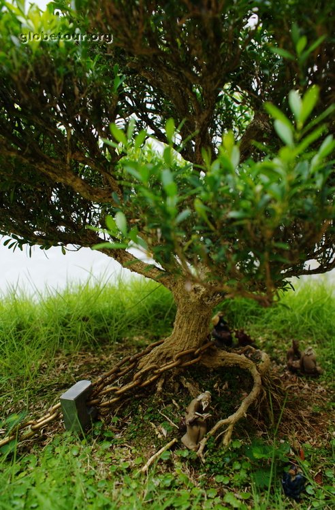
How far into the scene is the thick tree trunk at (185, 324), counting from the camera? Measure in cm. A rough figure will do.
roughly 58 centimetres

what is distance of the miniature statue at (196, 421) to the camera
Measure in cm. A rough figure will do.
roughly 52 centimetres

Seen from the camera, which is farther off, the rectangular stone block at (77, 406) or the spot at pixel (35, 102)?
the rectangular stone block at (77, 406)

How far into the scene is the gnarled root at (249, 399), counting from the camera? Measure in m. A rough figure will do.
roughly 0.55 metres

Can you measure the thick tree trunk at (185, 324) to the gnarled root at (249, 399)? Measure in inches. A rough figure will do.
roughly 4 inches

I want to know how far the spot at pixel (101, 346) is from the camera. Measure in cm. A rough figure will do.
roughly 72 centimetres

